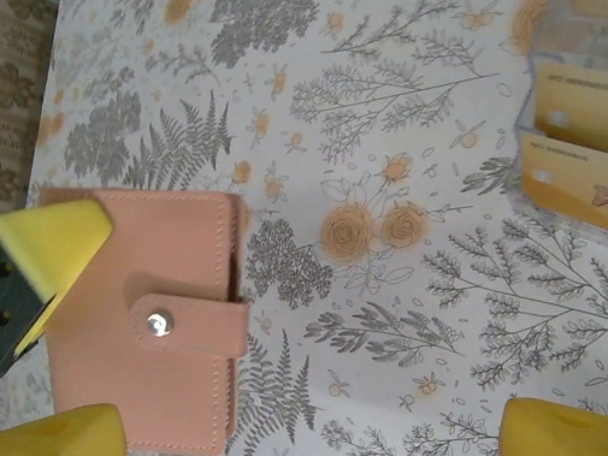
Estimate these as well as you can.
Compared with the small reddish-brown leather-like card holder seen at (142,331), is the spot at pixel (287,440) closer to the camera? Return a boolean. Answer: False
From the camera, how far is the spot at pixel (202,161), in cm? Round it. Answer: Looks like 42 centimetres.
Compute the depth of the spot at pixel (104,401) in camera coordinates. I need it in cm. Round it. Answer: Depth: 18 centimetres.
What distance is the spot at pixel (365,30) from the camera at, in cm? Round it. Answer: Roughly 34 centimetres from the viewpoint.
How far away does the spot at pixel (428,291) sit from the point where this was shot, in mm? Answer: The depth is 280 millimetres.
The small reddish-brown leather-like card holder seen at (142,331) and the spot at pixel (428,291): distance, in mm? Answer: It's about 170 millimetres.
